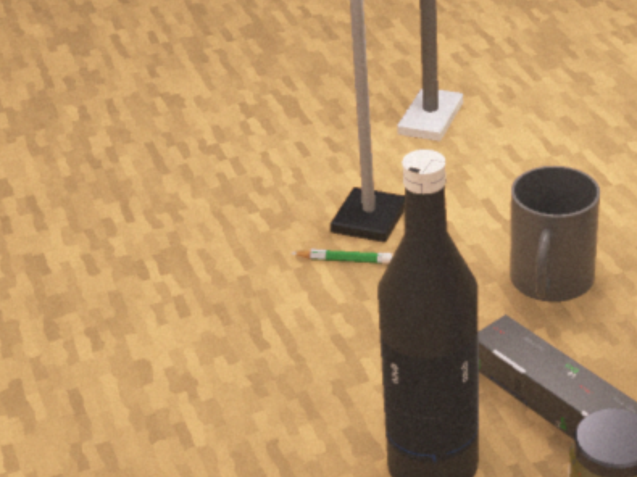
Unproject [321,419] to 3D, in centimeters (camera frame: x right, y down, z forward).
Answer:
(0.3, 15.6, 120.0)

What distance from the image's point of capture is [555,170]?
4.286 feet

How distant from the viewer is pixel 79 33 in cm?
179.0

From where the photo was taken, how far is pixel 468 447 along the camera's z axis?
1102 millimetres

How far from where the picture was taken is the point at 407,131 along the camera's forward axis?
1543 mm

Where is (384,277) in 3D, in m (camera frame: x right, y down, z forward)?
(0.049, 0.029, 1.030)

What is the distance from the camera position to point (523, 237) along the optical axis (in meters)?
1.275

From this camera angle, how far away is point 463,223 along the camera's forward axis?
141.2 centimetres

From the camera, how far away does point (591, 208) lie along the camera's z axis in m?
1.250

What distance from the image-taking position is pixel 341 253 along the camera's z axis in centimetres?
136.9

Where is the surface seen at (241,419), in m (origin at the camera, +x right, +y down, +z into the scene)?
(-0.066, 0.156, 1.208)

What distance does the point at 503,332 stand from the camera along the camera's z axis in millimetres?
1217
